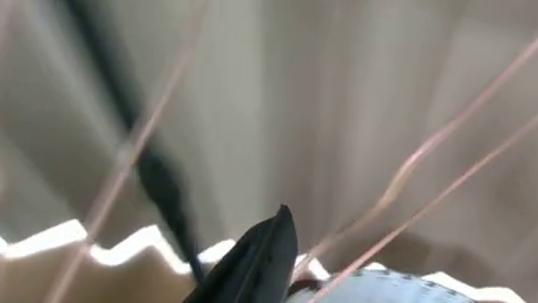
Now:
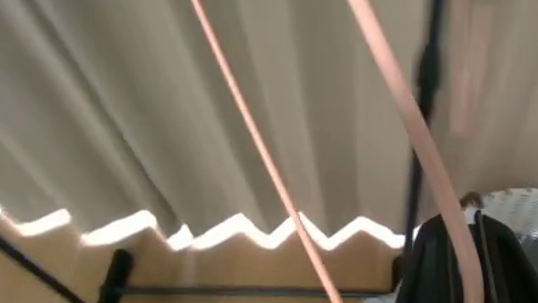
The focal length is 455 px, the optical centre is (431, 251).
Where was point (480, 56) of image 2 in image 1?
[348, 105]
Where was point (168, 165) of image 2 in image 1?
out of view
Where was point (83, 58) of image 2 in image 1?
out of view
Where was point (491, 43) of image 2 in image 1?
[361, 94]
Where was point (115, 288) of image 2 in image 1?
out of view
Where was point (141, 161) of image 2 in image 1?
out of view
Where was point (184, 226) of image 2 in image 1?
out of view
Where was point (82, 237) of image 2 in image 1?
out of view
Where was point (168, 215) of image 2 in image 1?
out of view
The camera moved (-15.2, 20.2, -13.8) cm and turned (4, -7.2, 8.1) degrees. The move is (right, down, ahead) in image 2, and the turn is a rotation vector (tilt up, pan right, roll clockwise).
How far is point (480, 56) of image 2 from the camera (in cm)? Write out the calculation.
In image 1: (348, 105)
Lens distortion: small
Without the rotation = (348, 105) rotated by (-4, 7.2, -8.1) degrees = (390, 150)
Shift in y = 150 - 56 = 94 px
Pixels from centre = 150 - 251 = -101 px
Depth = (focal length × move down - pixels from centre × move ahead) / shift = (455 × 20.2 - (-101) × (-13.8)) / 94 = (9191 - 1393.8) / 94 = 7797.2 / 94 = 82.9 cm
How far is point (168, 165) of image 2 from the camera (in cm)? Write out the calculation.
In image 1: out of view, so can't triangulate
Depth by eye ≈ 96.3 cm
